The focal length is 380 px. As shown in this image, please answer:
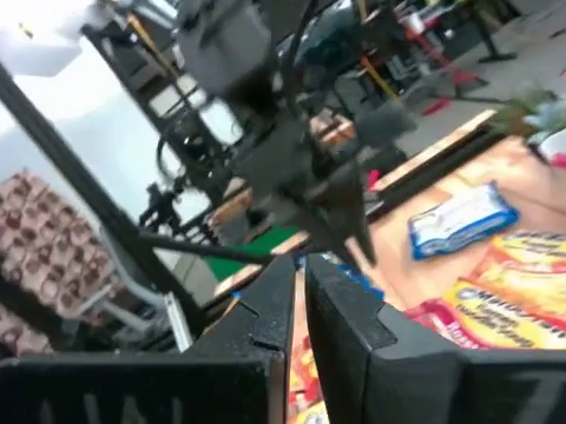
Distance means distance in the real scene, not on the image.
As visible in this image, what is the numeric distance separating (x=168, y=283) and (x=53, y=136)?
0.34m

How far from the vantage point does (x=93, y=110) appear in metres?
2.65

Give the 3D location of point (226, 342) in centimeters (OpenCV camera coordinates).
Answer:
(-0.9, 2.1, 6.1)

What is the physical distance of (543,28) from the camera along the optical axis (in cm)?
282.1

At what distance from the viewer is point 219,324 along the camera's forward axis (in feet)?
0.22

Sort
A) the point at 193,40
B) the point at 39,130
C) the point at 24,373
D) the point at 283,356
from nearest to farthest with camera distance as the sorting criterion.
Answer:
1. the point at 24,373
2. the point at 283,356
3. the point at 193,40
4. the point at 39,130

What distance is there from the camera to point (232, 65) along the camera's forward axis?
0.23m

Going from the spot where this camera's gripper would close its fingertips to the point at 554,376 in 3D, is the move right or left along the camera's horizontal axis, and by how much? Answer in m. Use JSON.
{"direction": "right", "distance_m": 0.019}

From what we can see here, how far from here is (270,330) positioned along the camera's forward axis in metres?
0.07

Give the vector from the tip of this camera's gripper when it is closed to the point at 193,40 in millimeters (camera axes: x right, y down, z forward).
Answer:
(-62, -125, 128)

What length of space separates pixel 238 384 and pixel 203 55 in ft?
0.77

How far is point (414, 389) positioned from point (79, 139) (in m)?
3.06

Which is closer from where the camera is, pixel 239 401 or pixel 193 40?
pixel 239 401

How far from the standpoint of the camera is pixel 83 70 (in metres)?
2.68

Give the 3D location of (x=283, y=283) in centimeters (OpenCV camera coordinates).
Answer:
(0.0, 1.6, 8.6)

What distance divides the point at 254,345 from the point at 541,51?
319.1 cm

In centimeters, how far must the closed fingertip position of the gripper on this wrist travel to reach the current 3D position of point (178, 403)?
7.5

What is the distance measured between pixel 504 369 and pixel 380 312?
3.6 centimetres

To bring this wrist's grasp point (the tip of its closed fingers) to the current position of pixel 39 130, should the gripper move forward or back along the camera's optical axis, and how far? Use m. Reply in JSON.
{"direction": "forward", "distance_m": 0.520}

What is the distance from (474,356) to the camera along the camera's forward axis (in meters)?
0.04

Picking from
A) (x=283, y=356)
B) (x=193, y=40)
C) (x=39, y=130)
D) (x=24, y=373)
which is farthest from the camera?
(x=39, y=130)

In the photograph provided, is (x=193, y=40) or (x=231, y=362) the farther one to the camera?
(x=193, y=40)

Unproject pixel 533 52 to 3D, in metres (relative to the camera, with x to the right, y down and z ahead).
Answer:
(1.666, -1.064, 2.603)

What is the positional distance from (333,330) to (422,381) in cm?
3.3

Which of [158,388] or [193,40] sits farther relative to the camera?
[193,40]

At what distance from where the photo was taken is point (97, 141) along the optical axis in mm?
2674

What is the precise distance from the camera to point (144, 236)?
2.397ft
